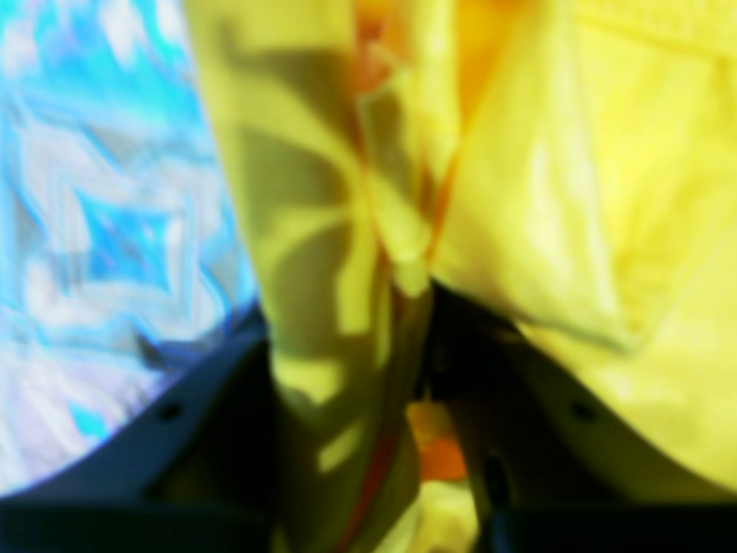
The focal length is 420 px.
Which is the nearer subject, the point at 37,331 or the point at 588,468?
the point at 588,468

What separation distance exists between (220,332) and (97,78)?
87 millimetres

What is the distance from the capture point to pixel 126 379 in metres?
0.16

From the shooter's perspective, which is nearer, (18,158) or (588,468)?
(588,468)

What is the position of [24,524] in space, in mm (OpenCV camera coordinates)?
(-33, 24, 41)

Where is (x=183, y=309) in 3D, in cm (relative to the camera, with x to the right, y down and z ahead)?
(-6.4, 1.1, 14.9)

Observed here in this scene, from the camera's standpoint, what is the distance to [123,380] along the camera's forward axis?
16.0cm

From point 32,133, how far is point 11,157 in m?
0.01

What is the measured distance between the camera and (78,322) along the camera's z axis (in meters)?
0.15

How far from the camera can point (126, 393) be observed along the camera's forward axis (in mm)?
161

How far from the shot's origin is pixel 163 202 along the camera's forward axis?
138mm

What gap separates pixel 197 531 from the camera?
0.133 feet

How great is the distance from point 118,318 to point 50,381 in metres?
0.04

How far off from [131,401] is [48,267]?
2.21 inches

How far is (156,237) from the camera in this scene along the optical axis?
0.466 ft

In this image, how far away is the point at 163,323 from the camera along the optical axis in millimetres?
151

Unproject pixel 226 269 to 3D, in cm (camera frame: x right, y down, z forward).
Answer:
(-4.8, -0.2, 14.3)

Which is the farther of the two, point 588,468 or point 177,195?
point 177,195

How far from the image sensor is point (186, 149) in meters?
0.13

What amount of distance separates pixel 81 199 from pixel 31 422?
0.321 ft

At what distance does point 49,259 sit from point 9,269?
0.65 inches
